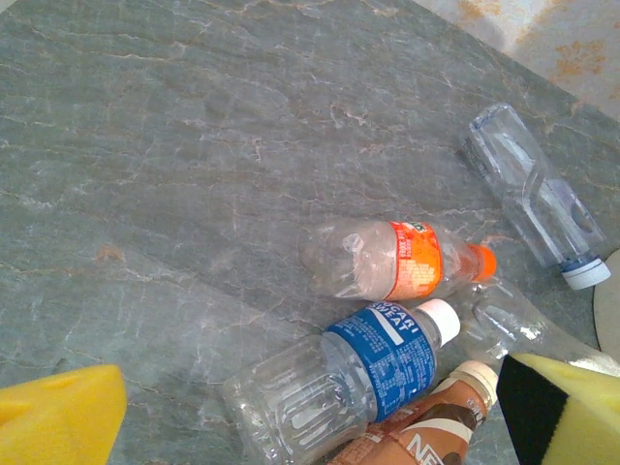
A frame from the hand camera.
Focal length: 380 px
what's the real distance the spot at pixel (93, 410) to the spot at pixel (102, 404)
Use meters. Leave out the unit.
0.003
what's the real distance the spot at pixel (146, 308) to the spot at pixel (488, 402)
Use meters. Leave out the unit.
0.240
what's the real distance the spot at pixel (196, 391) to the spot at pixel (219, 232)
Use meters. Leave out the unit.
0.110
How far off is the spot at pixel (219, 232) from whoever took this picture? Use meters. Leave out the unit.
0.283
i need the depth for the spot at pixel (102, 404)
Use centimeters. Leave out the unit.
8.7
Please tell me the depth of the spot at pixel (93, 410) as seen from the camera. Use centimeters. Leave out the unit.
8.4
